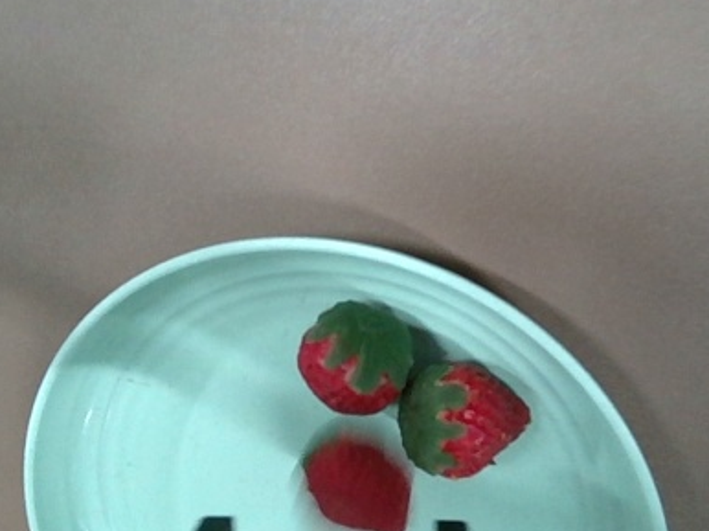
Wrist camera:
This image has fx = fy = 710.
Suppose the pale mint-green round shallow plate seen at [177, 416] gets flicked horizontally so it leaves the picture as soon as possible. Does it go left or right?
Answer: Left.
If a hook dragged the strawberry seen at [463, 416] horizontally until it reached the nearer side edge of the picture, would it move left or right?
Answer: Right.
